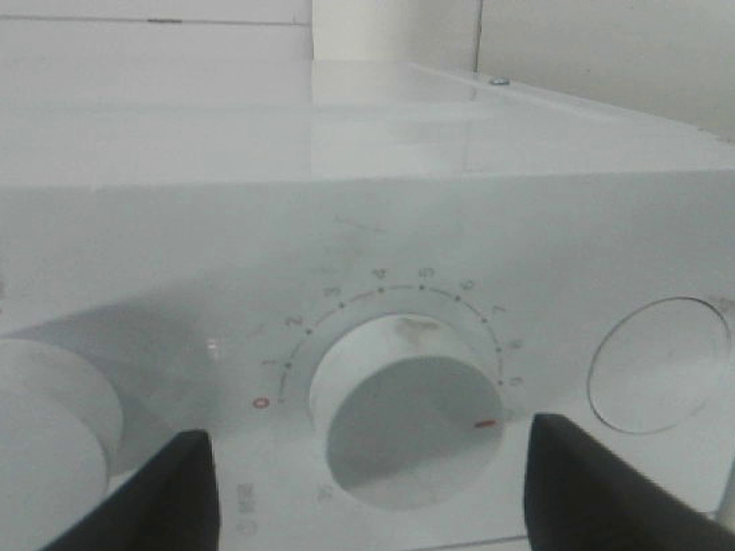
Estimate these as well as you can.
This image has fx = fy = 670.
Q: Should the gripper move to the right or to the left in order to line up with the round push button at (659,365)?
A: Right
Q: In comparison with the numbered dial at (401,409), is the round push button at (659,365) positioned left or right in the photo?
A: Right
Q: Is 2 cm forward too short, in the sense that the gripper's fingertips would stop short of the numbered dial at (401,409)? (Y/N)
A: N
